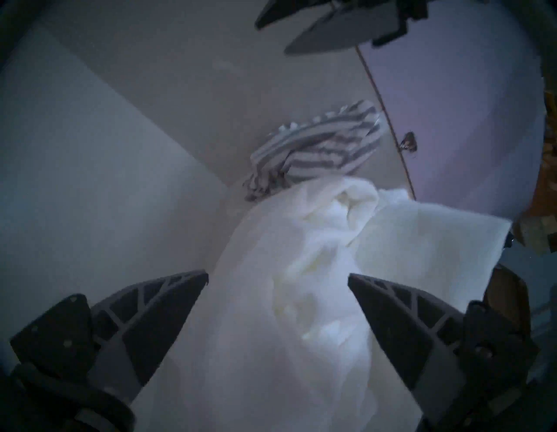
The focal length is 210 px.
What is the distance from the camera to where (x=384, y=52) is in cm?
35.1

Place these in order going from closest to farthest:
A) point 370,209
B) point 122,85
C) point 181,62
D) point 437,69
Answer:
point 370,209, point 437,69, point 181,62, point 122,85

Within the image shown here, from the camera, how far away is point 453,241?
154 millimetres

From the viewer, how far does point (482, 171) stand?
529 mm

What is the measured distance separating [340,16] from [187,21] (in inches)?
15.29

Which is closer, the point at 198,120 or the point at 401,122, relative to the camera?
the point at 401,122

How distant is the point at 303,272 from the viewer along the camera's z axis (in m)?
0.216

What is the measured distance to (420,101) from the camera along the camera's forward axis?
414 mm

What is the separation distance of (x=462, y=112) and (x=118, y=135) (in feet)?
2.708

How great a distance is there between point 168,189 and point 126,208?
12.2 cm

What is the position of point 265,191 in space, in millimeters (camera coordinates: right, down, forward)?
(-26, -58, 520)

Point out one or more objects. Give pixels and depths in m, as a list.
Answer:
- white cloth (302, 271): 0.217 m

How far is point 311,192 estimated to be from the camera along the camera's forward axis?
25.8 centimetres

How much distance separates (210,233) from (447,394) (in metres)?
0.625

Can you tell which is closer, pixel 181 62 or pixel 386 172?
pixel 181 62

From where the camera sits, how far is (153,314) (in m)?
0.070

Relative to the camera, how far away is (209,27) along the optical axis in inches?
13.78

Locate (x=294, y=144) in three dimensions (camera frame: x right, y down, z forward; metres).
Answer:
(0.033, -0.133, 0.391)
